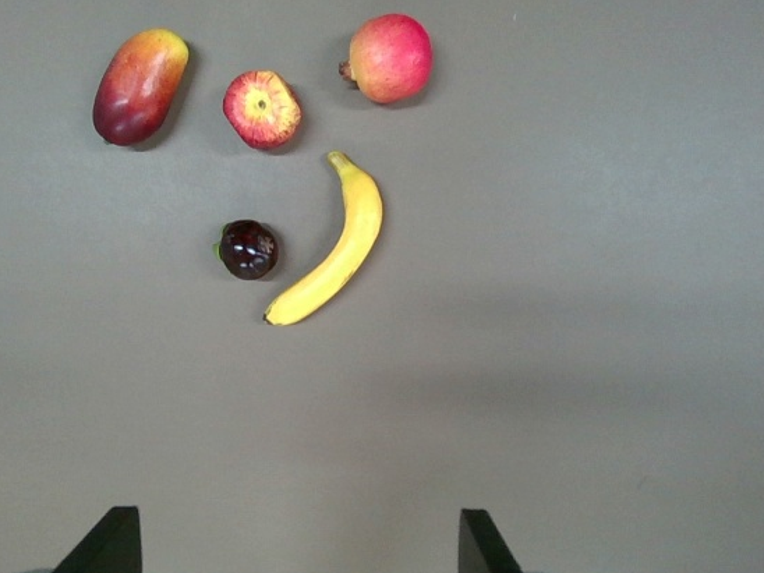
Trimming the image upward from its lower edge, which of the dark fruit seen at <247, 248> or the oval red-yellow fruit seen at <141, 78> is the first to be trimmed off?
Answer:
The dark fruit.
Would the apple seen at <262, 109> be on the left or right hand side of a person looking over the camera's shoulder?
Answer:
Left.
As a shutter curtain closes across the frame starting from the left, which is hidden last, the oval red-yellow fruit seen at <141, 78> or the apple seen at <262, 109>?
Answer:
The apple.
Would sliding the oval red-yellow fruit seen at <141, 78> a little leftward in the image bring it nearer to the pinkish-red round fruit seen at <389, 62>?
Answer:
No.
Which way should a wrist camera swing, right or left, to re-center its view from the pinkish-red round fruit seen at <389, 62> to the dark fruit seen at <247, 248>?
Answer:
Left.
